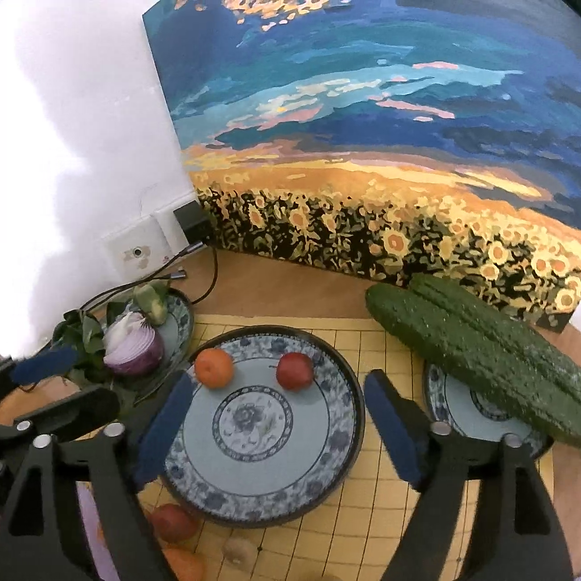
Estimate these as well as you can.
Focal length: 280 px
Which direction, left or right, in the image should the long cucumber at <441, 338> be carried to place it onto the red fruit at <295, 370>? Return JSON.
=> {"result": "left"}
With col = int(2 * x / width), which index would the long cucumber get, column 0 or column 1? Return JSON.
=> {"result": "column 1"}
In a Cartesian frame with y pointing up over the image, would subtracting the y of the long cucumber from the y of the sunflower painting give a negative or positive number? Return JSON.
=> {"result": "positive"}
